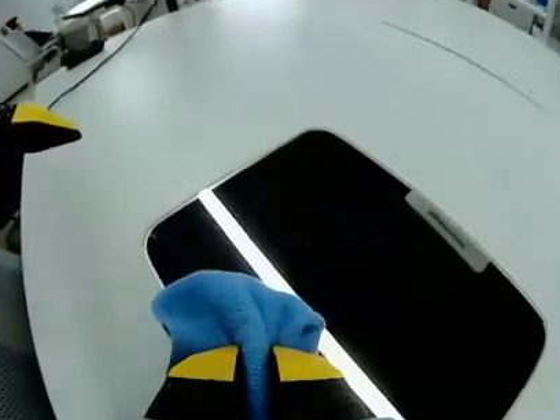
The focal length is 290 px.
**Question:** Figure out whether the surface at [240, 216] or the table at [225, 77] is nearer the camera.
**Answer:** the surface at [240, 216]

**Question:** how far away is the table at [225, 77] from the cloth at [236, 310]
**Answer:** 266 mm

**Question:** What is the distance between the camera and the cloth at [236, 310]?
**Answer:** 118 mm

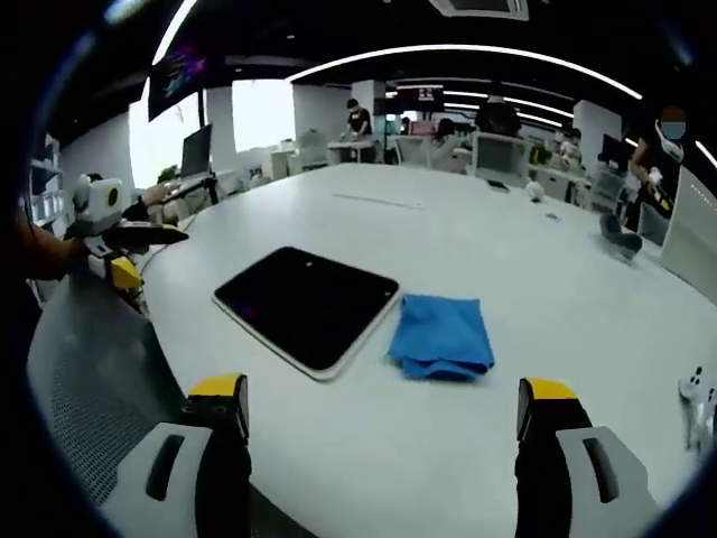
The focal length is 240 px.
**Question:** Figure out whether the surface at [430, 346] or the surface at [197, 218] is nearer the camera.
**Answer:** the surface at [430, 346]

**Question:** how far away is the white table at [469, 448] from the broad white counter at [469, 269]
**Answer:** 259 mm

**Question:** What is the distance between the camera and the surface at [247, 322]?
**Answer:** 247 mm

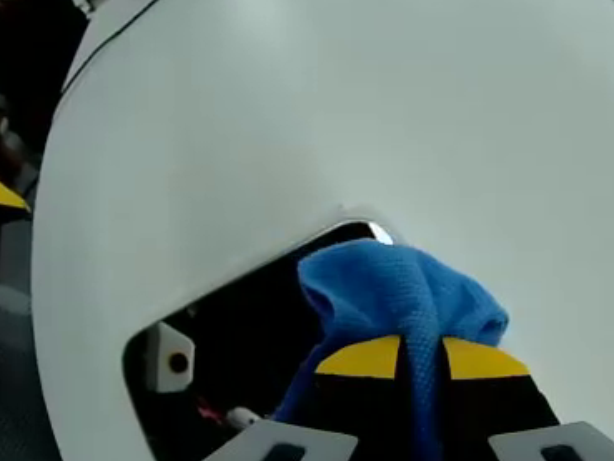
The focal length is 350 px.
**Question:** Figure out whether the cloth at [401, 300] or the surface at [147, 263] is nearer the camera.
**Answer:** the cloth at [401, 300]

**Question:** how far away is the cloth at [401, 300] from the surface at [529, 84]
**Answer:** 158 mm

**Question:** What is the distance between the camera and the surface at [410, 152]?
**Answer:** 171 mm

